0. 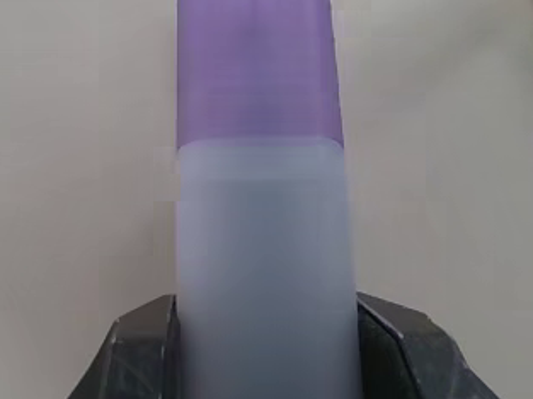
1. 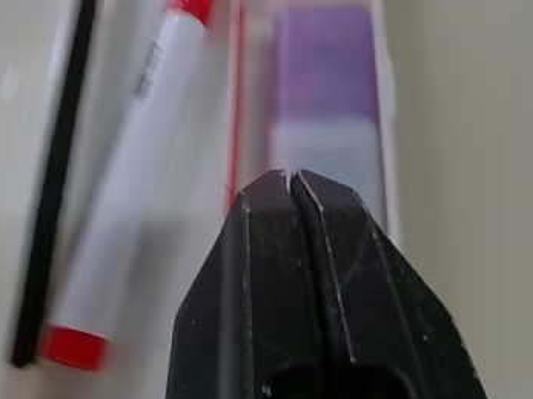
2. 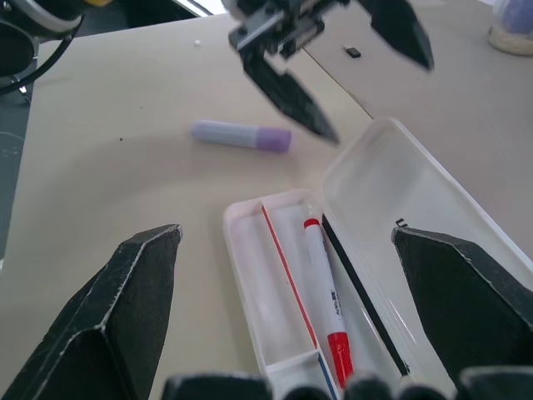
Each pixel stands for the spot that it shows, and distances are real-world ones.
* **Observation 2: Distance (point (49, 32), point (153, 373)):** 0.286 m.
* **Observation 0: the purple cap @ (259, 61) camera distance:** 0.097 m.
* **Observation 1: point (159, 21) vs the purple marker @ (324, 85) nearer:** The purple marker @ (324, 85).
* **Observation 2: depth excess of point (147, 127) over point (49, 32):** 0.135 m.
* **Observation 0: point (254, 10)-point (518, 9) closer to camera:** Point (254, 10).
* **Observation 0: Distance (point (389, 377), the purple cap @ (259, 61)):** 0.047 m.
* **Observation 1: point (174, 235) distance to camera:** 0.150 m.
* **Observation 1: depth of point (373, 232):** 0.077 m.
